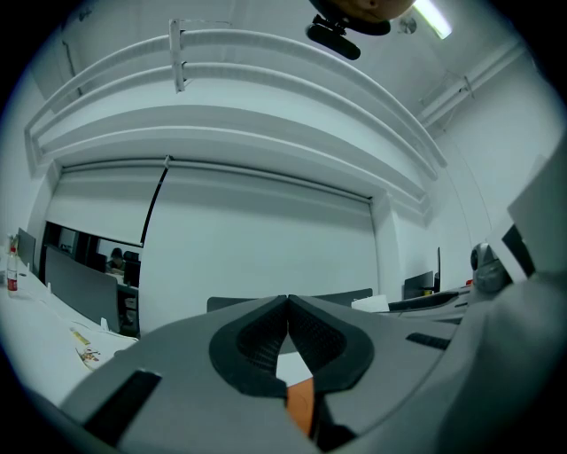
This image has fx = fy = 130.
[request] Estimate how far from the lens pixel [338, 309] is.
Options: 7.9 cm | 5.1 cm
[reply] 7.9 cm
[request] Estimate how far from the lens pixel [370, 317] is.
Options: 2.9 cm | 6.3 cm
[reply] 6.3 cm
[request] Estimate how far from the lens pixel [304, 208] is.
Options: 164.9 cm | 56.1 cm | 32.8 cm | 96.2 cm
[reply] 96.2 cm
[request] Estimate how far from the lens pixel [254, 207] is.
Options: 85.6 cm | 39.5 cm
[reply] 85.6 cm
